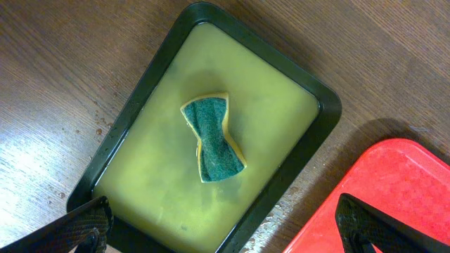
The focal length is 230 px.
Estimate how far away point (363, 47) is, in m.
0.261
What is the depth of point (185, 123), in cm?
26.6
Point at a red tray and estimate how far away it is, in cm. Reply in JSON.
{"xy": [397, 178], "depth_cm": 28.0}
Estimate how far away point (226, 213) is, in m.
0.284
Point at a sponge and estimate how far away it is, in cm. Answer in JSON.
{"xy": [221, 161], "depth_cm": 24.5}
